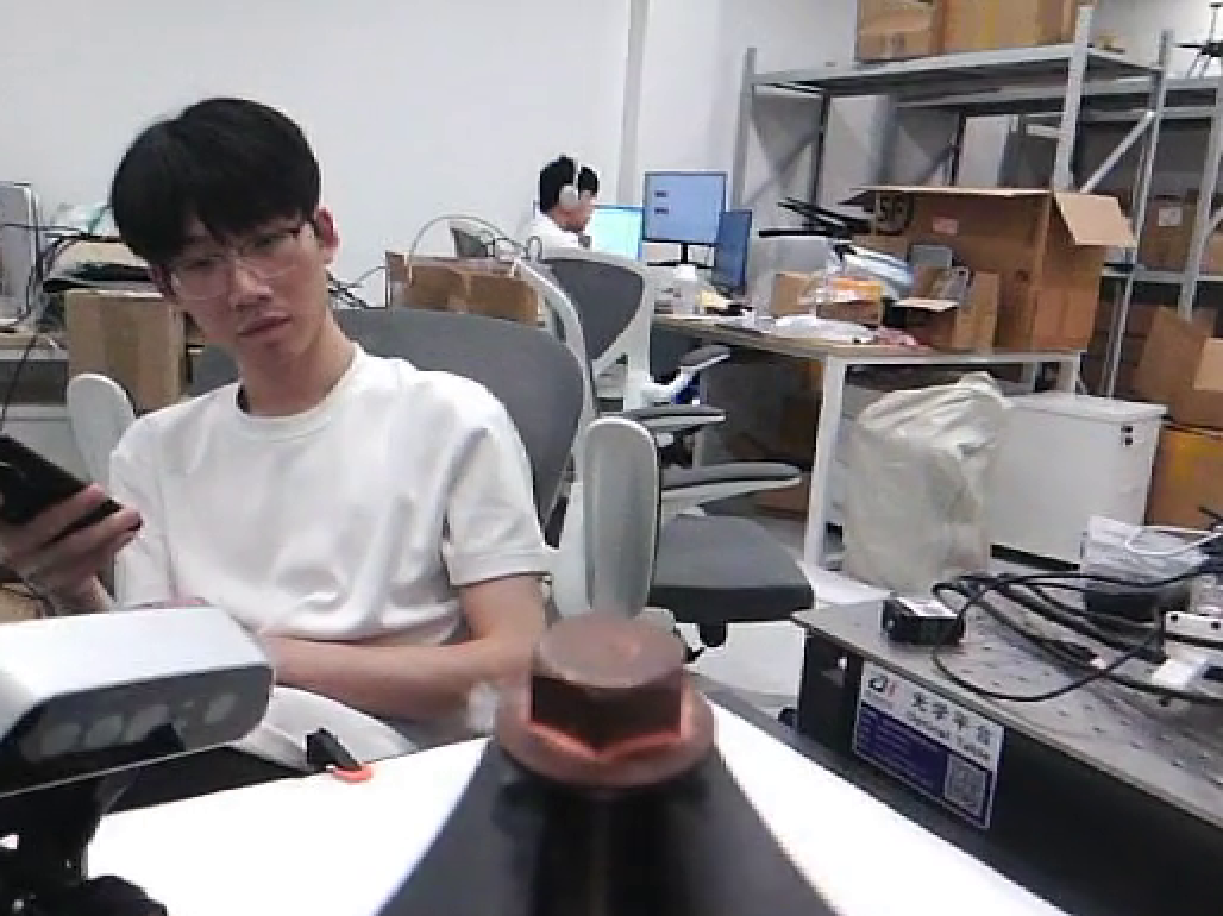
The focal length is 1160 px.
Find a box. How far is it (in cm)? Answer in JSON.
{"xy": [1043, 239], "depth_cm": 334.1}
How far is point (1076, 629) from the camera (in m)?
0.792
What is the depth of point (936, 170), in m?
5.160
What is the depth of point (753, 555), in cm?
230.4
